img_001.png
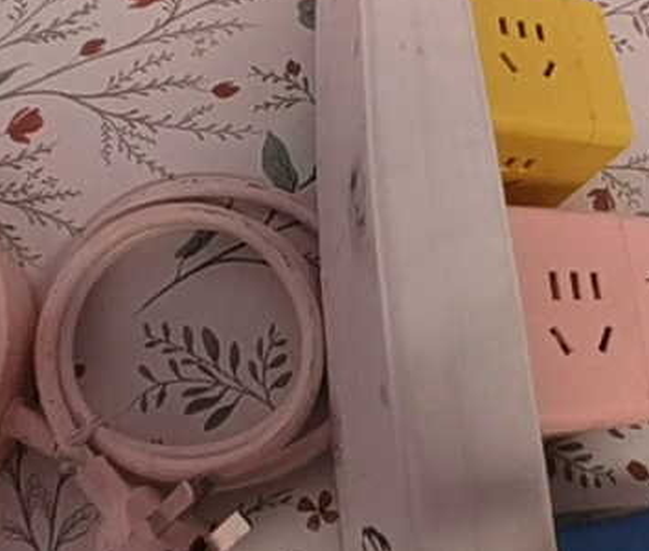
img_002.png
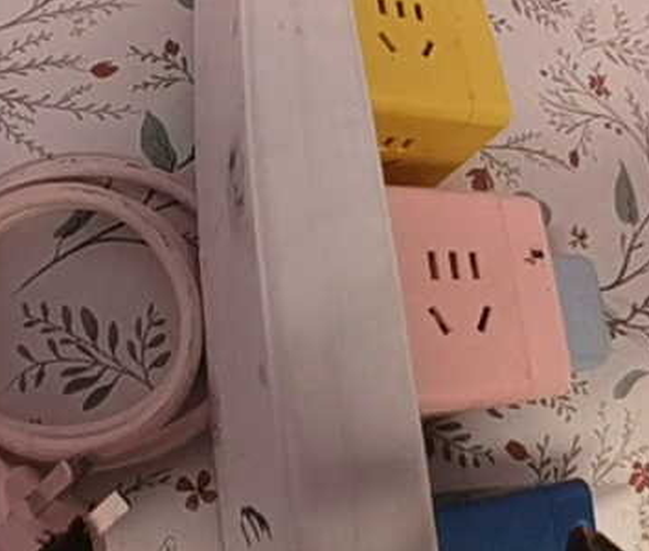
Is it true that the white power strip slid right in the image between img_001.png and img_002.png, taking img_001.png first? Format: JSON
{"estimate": "no"}

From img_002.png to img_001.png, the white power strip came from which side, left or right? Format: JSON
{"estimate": "left"}

